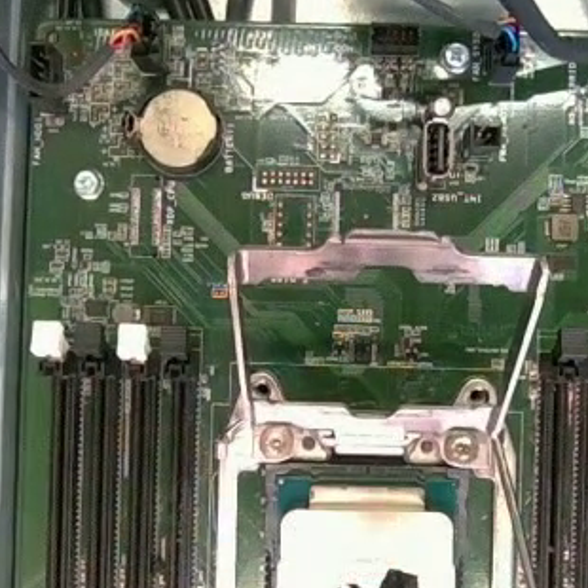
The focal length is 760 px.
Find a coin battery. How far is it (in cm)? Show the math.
Pixel: (177, 129)
Edge pixels: (148, 101), (210, 163)
Span in pixels = sqrt((210 - 148)^2 + (163 - 101)^2) = 88 px
Real span ≈ 2.3 cm
Distance from the camera = focal length * real span / span in pixels = 760 * 2.3 / 88 = 19.9 cm
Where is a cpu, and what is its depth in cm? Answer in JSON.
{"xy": [365, 545], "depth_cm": 18.6}
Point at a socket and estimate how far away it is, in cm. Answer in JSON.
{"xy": [245, 509], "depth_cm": 19.3}
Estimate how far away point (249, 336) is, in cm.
19.6
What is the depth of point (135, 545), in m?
0.192
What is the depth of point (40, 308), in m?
0.196
